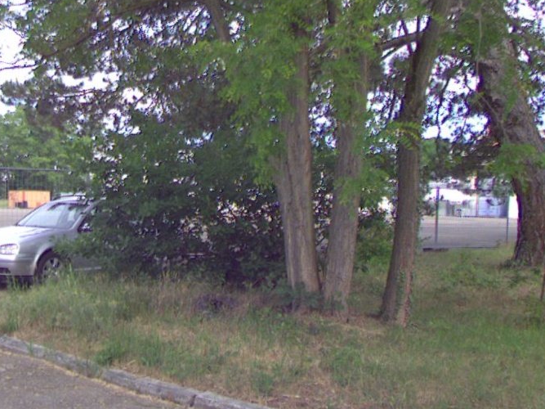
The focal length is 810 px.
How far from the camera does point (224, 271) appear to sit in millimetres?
10484

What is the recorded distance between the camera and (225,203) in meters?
11.3

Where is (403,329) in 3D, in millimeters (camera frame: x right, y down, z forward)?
(1238, 1183, 8555)

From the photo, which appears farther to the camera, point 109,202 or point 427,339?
point 109,202

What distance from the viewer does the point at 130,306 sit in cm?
865

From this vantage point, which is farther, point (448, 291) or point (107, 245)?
point (448, 291)

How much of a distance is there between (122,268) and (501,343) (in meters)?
5.14

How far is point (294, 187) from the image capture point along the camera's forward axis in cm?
892

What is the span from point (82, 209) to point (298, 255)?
3965mm

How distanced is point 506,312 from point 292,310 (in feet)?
11.2

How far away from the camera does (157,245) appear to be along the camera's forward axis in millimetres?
9646

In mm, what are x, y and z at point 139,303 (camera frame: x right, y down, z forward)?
(-1423, 1038, 8719)

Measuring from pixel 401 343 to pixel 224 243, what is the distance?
4.08 metres

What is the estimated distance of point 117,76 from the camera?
10.1 m

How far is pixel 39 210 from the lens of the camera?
1364cm

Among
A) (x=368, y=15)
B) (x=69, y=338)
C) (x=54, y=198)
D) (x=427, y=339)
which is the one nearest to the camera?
(x=368, y=15)

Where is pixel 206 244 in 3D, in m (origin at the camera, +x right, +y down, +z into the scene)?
(-0.90, 0.53, 11.10)

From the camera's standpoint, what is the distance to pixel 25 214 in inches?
532

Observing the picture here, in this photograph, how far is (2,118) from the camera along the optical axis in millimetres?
9646

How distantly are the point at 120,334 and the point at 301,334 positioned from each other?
1.71 metres

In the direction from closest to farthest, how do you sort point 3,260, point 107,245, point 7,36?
1. point 7,36
2. point 107,245
3. point 3,260

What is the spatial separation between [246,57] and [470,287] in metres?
8.92

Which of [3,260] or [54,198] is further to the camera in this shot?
[54,198]
